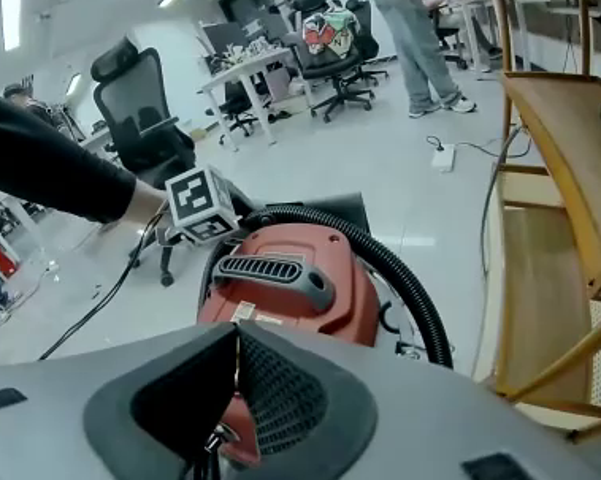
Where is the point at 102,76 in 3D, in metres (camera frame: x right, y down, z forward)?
(-1.067, -0.909, 0.848)

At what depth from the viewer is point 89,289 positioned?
1156mm

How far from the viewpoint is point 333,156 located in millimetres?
1521

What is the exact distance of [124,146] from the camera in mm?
1043

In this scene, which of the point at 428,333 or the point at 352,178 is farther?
the point at 352,178

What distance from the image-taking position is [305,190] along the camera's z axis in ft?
4.270

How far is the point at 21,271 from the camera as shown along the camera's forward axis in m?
1.803

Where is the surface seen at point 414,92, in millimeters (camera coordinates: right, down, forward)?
(850, -983, 1493)

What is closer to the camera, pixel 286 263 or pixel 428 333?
pixel 286 263

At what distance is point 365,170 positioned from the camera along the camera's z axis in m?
1.284

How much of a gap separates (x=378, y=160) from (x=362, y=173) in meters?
0.150

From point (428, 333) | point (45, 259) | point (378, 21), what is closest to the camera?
point (428, 333)

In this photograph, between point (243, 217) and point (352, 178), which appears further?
point (352, 178)

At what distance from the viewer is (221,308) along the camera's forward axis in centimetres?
28.1

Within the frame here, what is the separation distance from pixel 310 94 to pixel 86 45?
444.8 centimetres

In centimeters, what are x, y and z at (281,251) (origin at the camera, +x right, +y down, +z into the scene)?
(-2.4, 1.5, 31.5)

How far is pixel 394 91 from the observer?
2.235 meters

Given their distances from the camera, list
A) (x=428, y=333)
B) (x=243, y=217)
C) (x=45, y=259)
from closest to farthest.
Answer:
(x=428, y=333) → (x=243, y=217) → (x=45, y=259)

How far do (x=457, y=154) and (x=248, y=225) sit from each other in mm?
1205

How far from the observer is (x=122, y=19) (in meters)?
2.244

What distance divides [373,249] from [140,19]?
5.148 m

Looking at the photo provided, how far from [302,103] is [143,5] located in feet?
11.987

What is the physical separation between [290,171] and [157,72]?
3.270ft
